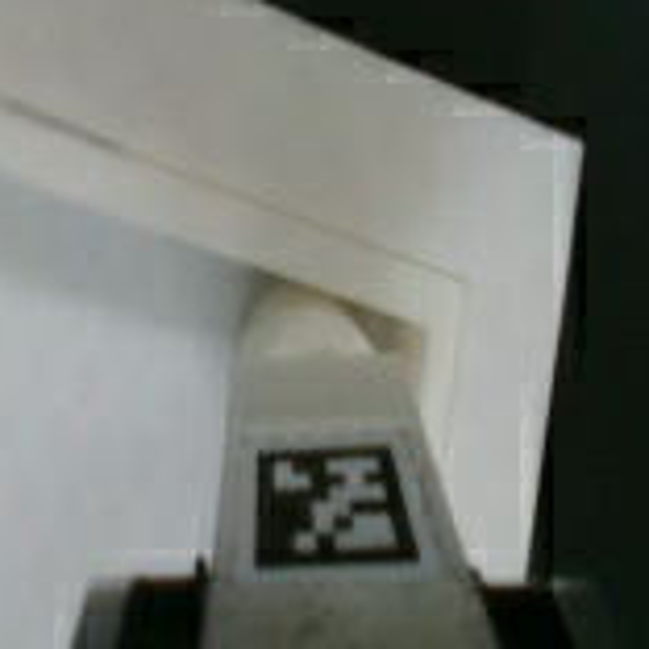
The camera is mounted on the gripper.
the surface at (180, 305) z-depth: 15 cm
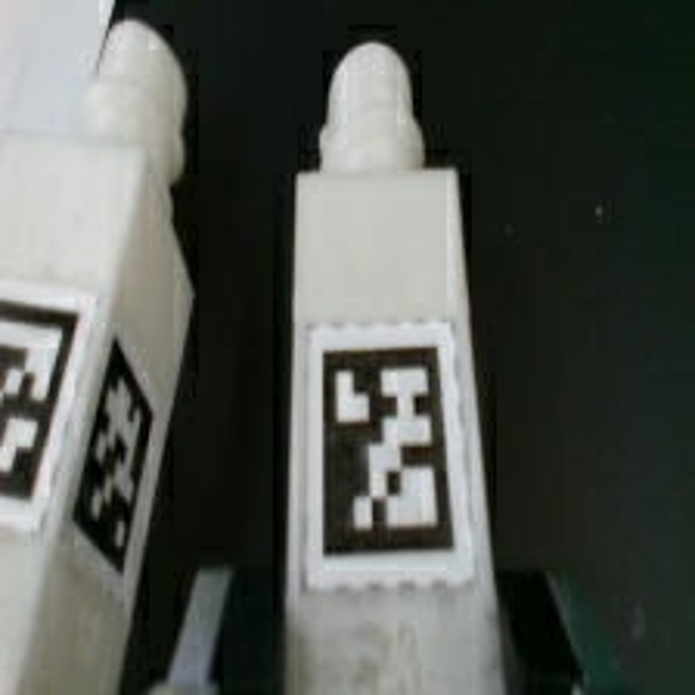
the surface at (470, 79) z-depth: 14 cm
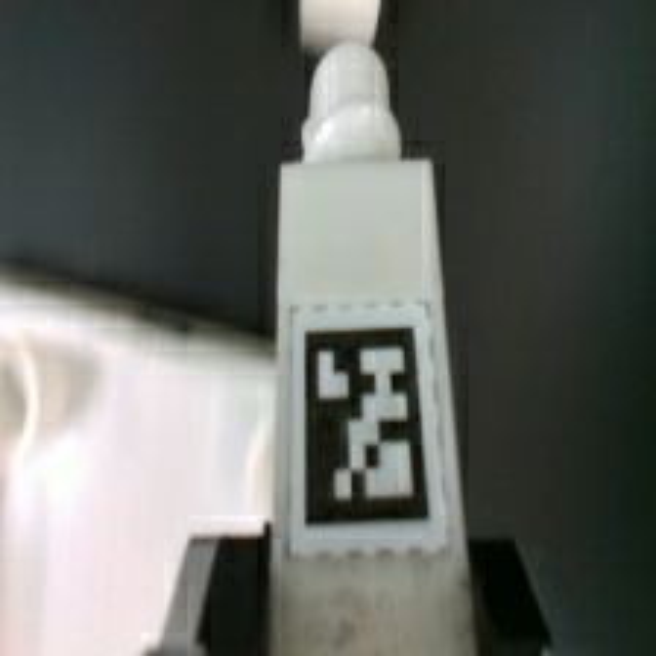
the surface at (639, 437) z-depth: 23 cm
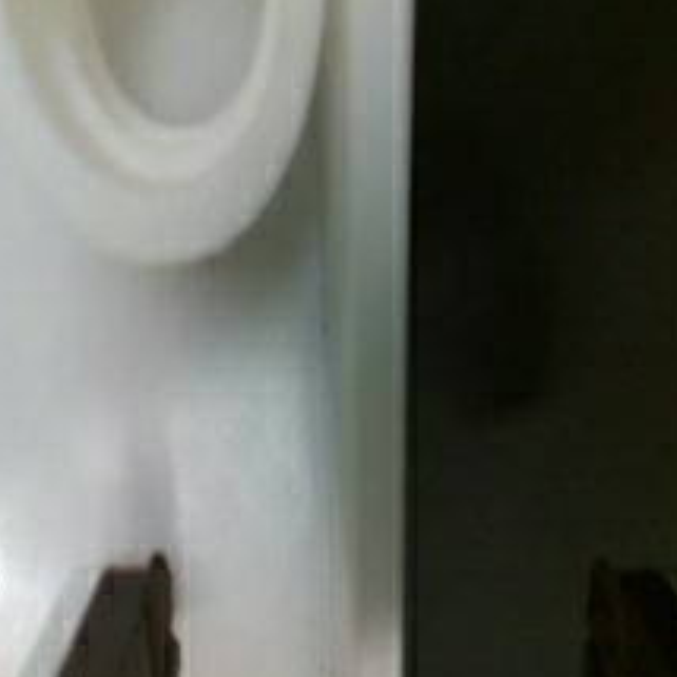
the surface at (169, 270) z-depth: 8 cm
